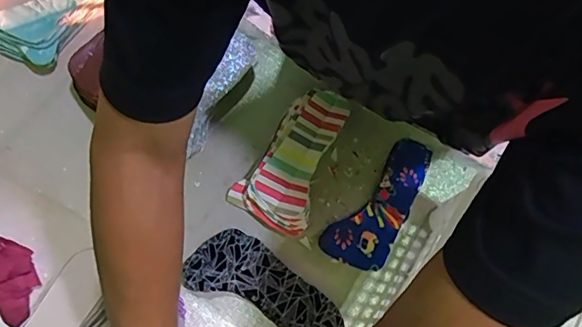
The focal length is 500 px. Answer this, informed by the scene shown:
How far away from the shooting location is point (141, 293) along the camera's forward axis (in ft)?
1.26

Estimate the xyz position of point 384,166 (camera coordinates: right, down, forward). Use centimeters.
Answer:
(11.7, 0.4, 62.1)

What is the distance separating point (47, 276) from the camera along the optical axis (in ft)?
1.81

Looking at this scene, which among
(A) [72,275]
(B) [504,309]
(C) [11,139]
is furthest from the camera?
(C) [11,139]

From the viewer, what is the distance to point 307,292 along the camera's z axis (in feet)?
1.82

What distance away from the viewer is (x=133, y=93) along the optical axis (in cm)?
34.4

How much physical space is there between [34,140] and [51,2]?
0.18m

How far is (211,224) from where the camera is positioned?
589mm

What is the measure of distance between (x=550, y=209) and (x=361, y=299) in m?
0.34

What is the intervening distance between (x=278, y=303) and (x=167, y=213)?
211 mm

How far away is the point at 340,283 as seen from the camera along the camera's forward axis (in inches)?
22.91

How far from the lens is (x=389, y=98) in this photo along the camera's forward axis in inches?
16.94

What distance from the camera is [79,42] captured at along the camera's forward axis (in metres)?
0.66

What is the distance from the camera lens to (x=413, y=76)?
0.37 metres

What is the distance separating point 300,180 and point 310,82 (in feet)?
0.51

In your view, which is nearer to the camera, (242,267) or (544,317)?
(544,317)

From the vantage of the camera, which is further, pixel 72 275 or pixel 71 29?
pixel 71 29

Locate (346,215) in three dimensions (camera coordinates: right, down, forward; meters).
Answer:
(0.067, 0.062, 0.596)

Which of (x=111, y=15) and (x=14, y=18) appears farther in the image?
(x=14, y=18)

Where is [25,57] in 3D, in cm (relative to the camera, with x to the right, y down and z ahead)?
(-34.0, -13.6, 63.3)

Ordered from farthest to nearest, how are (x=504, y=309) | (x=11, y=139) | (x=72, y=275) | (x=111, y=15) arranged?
(x=11, y=139) → (x=72, y=275) → (x=111, y=15) → (x=504, y=309)

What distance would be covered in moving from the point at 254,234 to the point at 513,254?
373 millimetres

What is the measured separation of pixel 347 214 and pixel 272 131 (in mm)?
146
